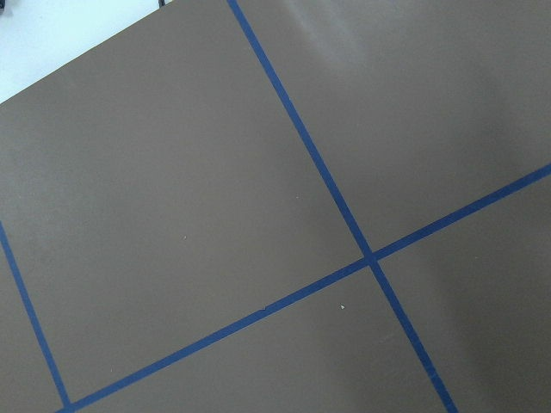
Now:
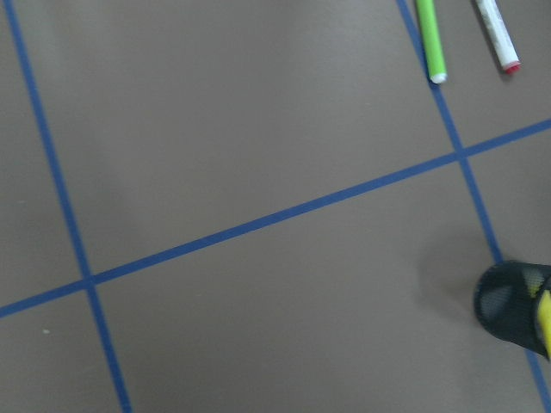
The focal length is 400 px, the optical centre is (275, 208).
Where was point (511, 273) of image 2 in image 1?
out of view
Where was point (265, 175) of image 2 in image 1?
[519, 135]
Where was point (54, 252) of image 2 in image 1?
[335, 237]
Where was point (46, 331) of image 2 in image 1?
[341, 307]
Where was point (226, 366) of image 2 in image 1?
[519, 320]
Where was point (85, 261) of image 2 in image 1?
[364, 240]
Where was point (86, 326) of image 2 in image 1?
[376, 298]
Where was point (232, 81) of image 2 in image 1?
[467, 56]
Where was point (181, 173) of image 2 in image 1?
[436, 148]
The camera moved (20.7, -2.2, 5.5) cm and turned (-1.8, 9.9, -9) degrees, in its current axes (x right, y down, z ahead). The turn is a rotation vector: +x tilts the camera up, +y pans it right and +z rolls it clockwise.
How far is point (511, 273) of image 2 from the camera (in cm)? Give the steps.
Same point in image 1: out of view, so can't triangulate
Depth by eye ≈ 39.2 cm
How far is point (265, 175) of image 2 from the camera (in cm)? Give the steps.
Same point in image 1: (519, 135)
Lens distortion: small
With the camera's turn undone = (519, 135) rotated by (1.8, -9.9, 9) degrees = (442, 160)
Disparity in x = 442 - 265 = 177 px
Pixels from centre = 442 - 275 = 167 px
Depth = (focal length × move right - pixels from centre × move ahead) / disparity = (400 × 20.7 - 167 × 5.5) / 177 = (8280 - 918.5) / 177 = 7361.5 / 177 = 41.6 cm
